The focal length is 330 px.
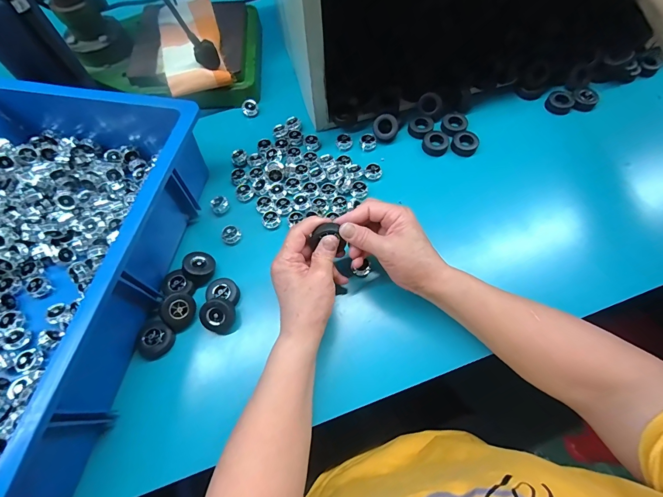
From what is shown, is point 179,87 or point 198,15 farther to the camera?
point 198,15

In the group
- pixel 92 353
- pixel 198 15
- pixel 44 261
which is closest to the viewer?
pixel 92 353

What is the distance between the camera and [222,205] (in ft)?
1.498

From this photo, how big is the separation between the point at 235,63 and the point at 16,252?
0.401m

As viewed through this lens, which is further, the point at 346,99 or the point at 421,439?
the point at 346,99

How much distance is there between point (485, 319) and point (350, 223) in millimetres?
167

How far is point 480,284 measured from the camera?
339 millimetres

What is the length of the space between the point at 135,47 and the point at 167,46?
0.086 m

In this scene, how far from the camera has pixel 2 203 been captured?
42.2 centimetres

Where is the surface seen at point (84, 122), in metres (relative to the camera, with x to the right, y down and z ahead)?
(-0.351, -0.180, 0.474)

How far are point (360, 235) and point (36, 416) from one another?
12.20 inches

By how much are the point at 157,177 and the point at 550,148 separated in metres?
0.601

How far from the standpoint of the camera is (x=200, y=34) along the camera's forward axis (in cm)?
53.7

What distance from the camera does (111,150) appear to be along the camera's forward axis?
0.489m

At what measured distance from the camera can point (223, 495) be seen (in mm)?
272

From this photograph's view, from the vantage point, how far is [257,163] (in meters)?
0.486

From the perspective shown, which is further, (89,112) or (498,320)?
(89,112)

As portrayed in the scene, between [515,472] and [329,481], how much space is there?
24.9 cm

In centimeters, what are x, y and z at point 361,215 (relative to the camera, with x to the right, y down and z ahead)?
(3.2, -3.6, 35.9)

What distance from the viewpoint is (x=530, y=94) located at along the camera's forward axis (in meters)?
0.546

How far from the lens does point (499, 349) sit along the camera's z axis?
1.117 ft

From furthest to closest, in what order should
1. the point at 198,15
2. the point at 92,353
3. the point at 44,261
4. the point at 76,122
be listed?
the point at 198,15, the point at 76,122, the point at 44,261, the point at 92,353

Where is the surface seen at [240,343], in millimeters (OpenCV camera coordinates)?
(-106, 111, 389)
